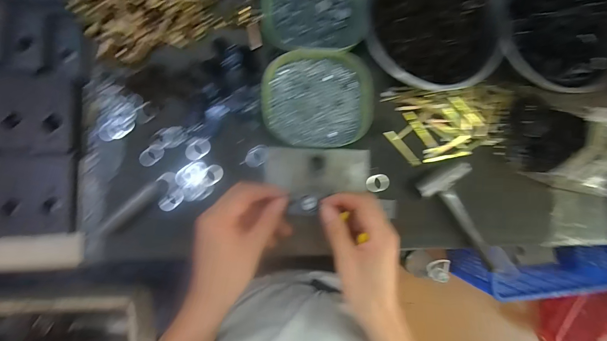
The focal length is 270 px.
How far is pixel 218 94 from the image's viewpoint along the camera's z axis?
1.342 ft

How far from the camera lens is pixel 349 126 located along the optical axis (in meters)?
0.412

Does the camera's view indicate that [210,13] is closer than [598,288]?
Yes

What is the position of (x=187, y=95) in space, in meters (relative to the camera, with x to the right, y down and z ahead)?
(-0.171, -0.111, 0.405)

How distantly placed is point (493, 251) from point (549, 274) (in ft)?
0.936

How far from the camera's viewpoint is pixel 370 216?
0.305 m

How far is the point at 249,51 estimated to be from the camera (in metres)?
0.417

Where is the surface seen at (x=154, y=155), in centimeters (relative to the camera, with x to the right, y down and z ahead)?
(-21.6, -2.1, 39.7)

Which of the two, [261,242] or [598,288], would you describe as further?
[598,288]

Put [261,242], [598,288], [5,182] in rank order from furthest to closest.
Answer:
[598,288]
[5,182]
[261,242]

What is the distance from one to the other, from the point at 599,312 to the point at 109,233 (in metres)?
1.782

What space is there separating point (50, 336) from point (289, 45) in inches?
25.84

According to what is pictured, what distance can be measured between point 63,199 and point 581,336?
1925 millimetres

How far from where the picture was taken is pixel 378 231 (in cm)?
29.8

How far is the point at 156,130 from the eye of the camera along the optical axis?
1.320ft

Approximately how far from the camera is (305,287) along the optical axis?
0.478 m

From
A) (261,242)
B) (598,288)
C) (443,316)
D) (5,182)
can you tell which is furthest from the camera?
(443,316)

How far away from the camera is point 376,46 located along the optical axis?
38.4cm

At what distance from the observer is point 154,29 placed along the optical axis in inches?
15.46

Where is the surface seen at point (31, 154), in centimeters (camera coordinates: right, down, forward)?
(-35.2, -2.1, 35.6)

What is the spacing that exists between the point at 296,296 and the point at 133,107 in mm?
379

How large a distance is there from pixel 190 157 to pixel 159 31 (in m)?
0.185
